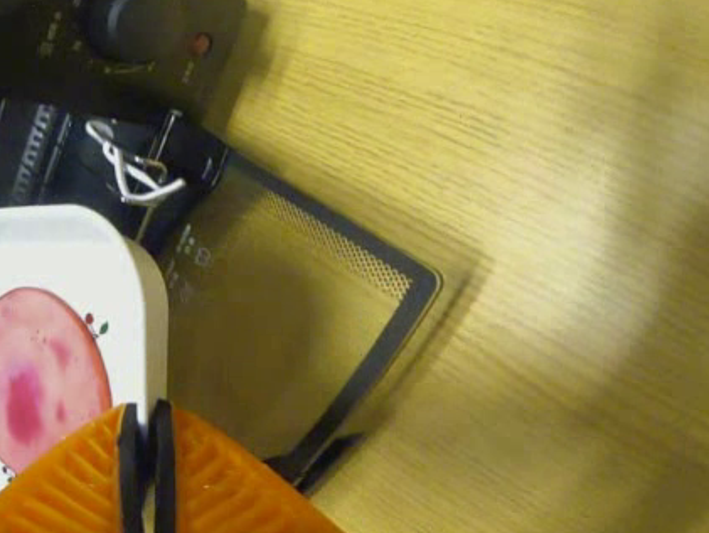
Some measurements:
<question>Pick the nearer of the spot at pixel (339,90) and the spot at pixel (98,46).
(A) the spot at pixel (98,46)
(B) the spot at pixel (339,90)</question>
<answer>A</answer>
<question>Please estimate how far the spot at pixel (234,58) lies from the wooden table located at (585,80).
(A) 7.8 cm
(B) 1.8 cm
(C) 16.4 cm
(D) 3.7 cm</question>
<answer>C</answer>
<question>In three-dimensional space, how far apart are the spot at pixel (356,7) and the spot at pixel (588,444)?
(A) 63.2 cm
(B) 107.1 cm
(C) 22.0 cm
(D) 37.3 cm</question>
<answer>C</answer>
<question>depth from camera for the wooden table located at (585,80)
(A) 12.4 cm
(B) 8.6 cm
(C) 17.9 cm</question>
<answer>C</answer>
<question>Which is farther out, the spot at pixel (356,7) or the spot at pixel (86,102)?
(A) the spot at pixel (356,7)
(B) the spot at pixel (86,102)</question>
<answer>A</answer>
<question>Which is at a greater distance from the camera, the spot at pixel (234,58) or the spot at pixel (462,188)?
(A) the spot at pixel (462,188)
(B) the spot at pixel (234,58)</question>
<answer>B</answer>
<question>Estimate the camera's range to the spot at pixel (588,444).
(A) 11.8 cm
(B) 28.9 cm
(C) 45.3 cm
(D) 18.5 cm</question>
<answer>D</answer>
